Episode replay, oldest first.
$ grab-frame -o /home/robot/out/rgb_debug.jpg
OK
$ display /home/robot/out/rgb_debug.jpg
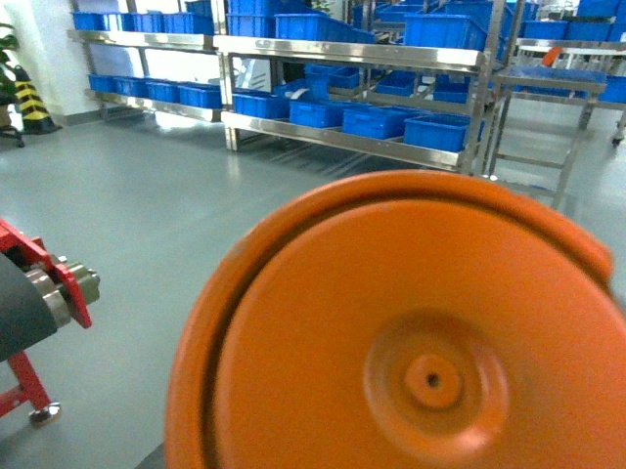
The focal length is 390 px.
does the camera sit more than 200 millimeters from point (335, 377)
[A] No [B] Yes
A
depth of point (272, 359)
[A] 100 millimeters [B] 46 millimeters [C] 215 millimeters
A
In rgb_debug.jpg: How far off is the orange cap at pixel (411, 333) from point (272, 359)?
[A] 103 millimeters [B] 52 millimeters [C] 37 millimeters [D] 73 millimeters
C
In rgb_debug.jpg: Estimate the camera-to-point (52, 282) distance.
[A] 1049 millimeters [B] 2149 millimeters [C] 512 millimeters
C
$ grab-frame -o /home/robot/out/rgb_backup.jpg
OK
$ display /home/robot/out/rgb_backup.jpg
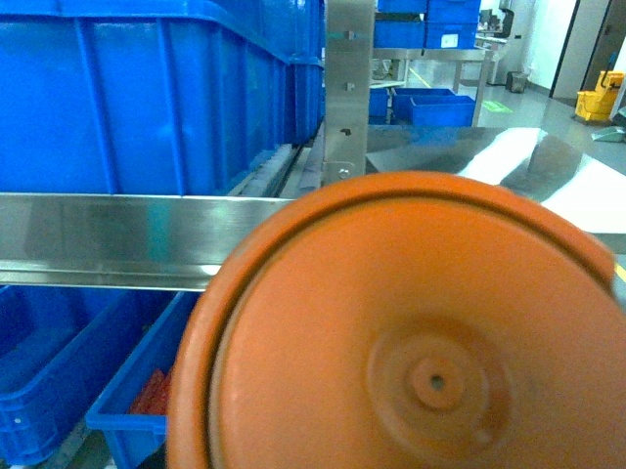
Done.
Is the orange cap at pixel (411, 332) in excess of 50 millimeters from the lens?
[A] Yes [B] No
A
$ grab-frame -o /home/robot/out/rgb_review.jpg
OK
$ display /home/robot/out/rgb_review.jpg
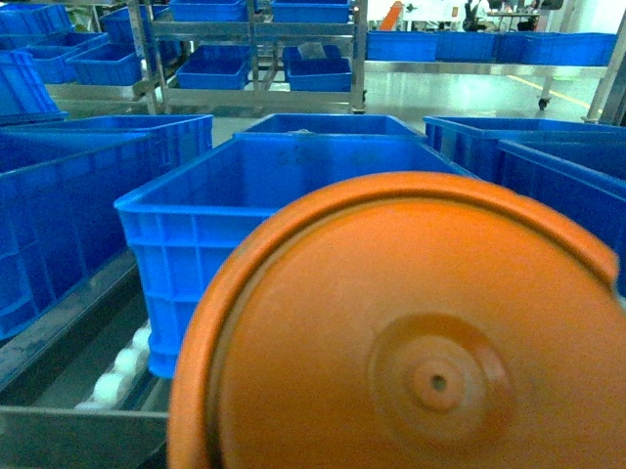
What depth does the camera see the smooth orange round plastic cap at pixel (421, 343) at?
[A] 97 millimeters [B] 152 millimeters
B
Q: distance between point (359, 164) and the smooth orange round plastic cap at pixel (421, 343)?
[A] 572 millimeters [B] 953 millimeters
A
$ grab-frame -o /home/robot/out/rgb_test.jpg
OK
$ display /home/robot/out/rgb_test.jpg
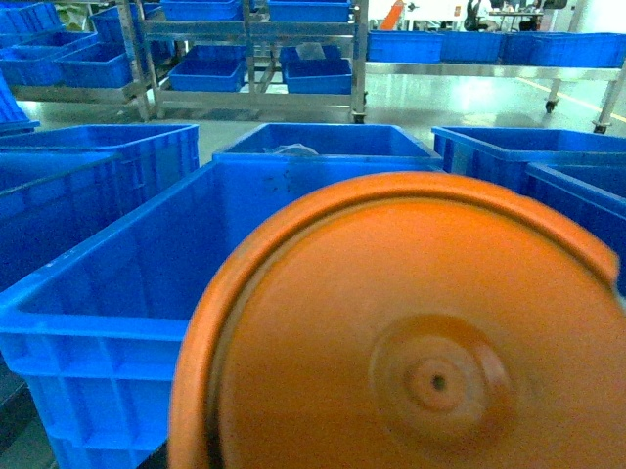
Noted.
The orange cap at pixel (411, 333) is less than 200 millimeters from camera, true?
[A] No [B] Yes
B
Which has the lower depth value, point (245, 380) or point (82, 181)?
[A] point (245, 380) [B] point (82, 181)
A
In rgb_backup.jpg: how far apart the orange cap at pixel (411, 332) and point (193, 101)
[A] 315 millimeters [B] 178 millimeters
A
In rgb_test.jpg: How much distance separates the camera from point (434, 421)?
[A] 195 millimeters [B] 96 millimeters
B
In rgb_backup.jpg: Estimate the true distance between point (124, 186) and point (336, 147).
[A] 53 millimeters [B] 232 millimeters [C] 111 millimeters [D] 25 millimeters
B
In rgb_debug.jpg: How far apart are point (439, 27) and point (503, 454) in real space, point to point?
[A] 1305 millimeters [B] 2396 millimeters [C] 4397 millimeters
B
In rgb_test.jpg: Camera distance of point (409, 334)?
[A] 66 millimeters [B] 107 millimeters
B
